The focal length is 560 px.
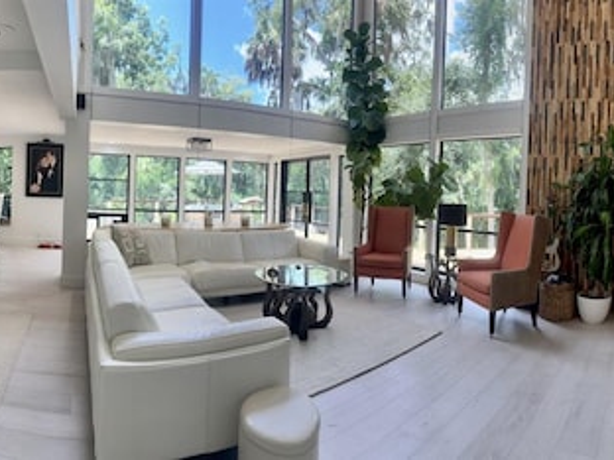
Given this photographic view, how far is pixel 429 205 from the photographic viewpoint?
690 cm

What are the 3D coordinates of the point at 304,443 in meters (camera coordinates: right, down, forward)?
(-0.02, 0.77, 2.02)

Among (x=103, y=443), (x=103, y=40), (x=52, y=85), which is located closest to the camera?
(x=103, y=443)

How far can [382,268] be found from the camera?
6.47m

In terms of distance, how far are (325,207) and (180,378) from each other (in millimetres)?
7142

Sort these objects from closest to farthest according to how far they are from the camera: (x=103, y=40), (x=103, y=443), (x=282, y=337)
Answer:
1. (x=103, y=443)
2. (x=282, y=337)
3. (x=103, y=40)

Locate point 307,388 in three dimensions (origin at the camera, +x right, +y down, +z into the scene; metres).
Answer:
(-0.01, 0.96, 3.41)

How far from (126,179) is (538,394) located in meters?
7.78

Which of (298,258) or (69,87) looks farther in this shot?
(298,258)

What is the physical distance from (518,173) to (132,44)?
4.69m

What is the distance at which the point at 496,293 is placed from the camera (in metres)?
4.90

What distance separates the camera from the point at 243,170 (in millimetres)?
10226

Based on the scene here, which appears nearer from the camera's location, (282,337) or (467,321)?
(282,337)

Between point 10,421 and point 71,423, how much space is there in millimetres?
310

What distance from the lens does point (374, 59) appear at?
771cm

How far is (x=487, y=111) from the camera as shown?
674 cm

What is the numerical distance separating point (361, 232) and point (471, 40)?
2930 mm

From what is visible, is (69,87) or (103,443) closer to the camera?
(103,443)

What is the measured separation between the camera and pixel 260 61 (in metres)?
7.58

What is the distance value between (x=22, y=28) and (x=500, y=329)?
15.3 feet

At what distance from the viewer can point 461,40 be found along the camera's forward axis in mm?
7188

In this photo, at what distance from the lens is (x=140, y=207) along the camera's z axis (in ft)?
31.6

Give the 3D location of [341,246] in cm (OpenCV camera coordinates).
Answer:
(50, 26, 879)
